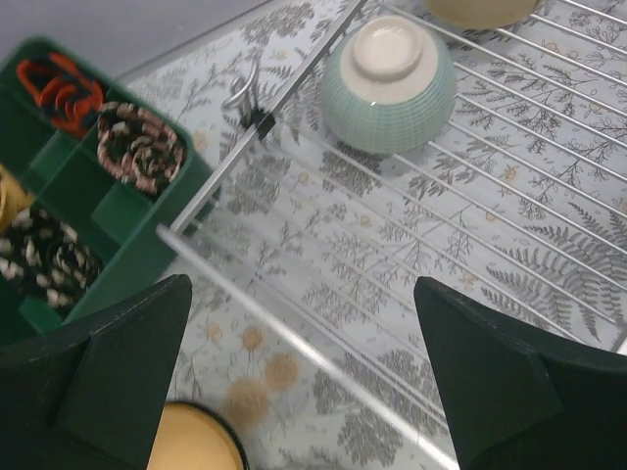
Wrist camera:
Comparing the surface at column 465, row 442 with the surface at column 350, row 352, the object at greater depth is the surface at column 350, row 352.
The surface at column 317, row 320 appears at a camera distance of 33.4 centimetres.
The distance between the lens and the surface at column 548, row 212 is 31.8 centimetres.
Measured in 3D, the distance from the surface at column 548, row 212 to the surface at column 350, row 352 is 20.3 centimetres.
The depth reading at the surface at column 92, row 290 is 28.4 centimetres.
